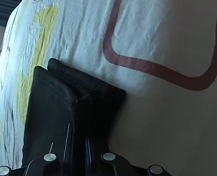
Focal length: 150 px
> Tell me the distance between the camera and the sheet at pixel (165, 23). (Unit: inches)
approximately 3.9 inches
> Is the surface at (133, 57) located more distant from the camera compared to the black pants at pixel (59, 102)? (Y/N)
N
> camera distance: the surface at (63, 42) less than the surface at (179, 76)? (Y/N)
N
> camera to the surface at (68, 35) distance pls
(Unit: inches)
approximately 7.5 inches
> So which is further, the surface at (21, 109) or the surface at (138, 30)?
the surface at (21, 109)
